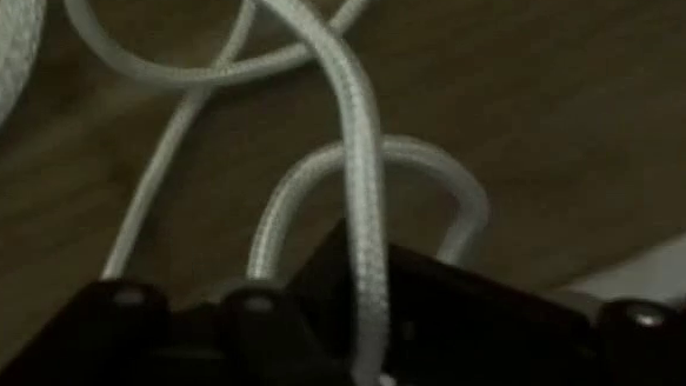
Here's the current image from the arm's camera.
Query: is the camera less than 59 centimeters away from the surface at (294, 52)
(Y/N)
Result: Y
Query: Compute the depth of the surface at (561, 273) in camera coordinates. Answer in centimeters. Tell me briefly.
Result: 31.6 centimeters or so.
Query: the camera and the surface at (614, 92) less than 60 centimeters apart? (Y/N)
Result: Y
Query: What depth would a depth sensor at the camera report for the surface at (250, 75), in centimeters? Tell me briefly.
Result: Looks like 27.0 centimeters.
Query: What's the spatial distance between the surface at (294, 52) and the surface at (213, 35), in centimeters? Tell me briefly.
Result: Roughly 2.6 centimeters.
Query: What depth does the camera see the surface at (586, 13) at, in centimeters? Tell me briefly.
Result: Somewhere near 29.6 centimeters.
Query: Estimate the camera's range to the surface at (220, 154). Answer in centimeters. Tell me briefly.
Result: It's 27.8 centimeters away.
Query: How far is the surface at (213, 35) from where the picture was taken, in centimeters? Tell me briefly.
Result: The surface at (213, 35) sits about 26.8 centimeters away.
